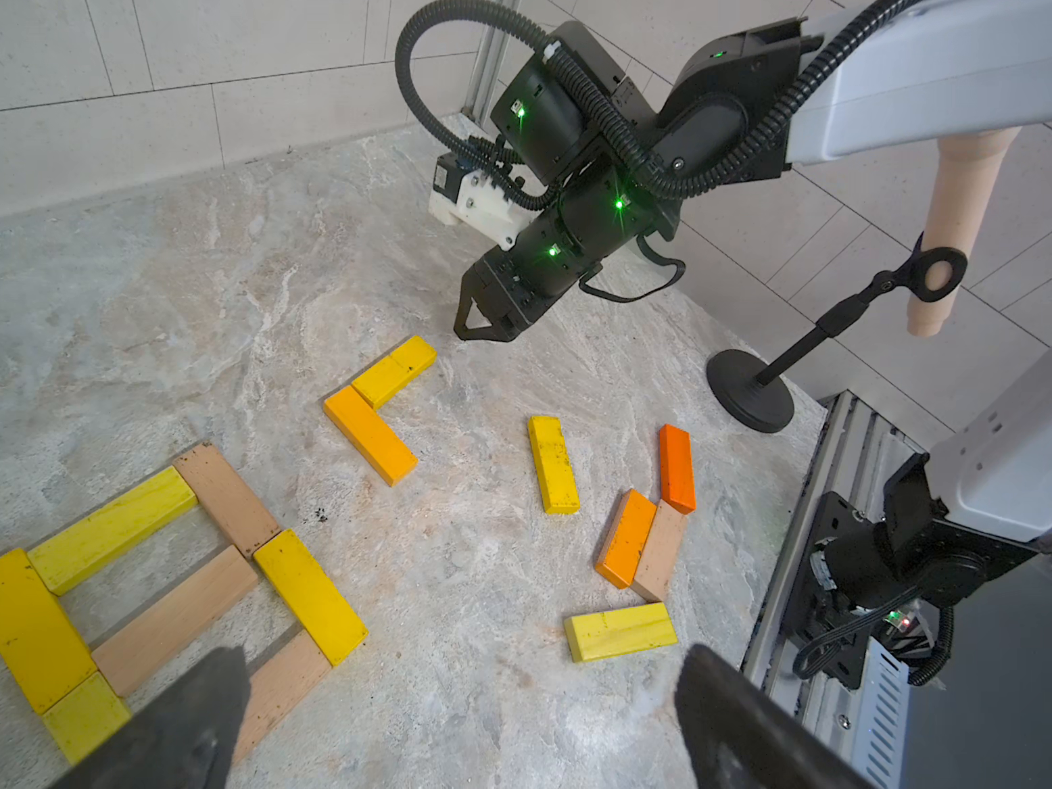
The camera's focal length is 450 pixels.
### For a two-finger grasp, how wide is the yellow block near [72, 556]?
A) 1.6 cm
B) 6.5 cm
C) 3.2 cm
C

### If I drew a straight line from the yellow bar near [17, 610] to the yellow block near [72, 556], how long would it be?
A) 5.0 cm
B) 3.3 cm
C) 7.6 cm
B

